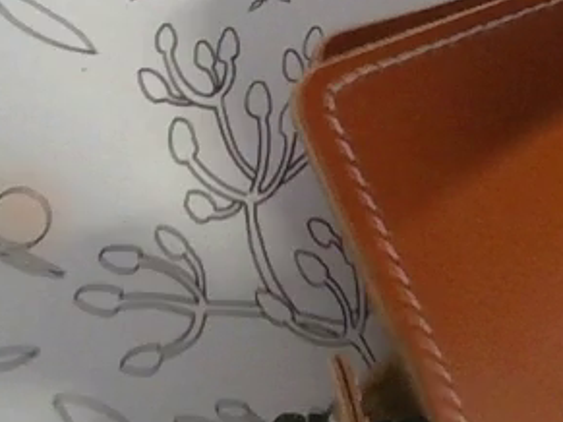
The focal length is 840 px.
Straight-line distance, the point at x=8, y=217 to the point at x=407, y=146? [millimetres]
Taking depth into account, the point at x=8, y=217 and the point at x=407, y=146 are 47 mm apart.
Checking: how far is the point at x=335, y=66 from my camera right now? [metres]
Measured from the camera, the point at x=335, y=66 is 0.094 m away.
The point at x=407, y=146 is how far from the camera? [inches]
The distance from the camera to the point at x=407, y=146 is 3.8 in.
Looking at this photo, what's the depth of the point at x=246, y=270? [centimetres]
The range from the camera to the point at x=246, y=270 is 10.9 cm.
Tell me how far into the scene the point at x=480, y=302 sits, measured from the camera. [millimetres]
The point at x=480, y=302 sits 100 mm from the camera.
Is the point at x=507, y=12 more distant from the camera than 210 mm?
Nope
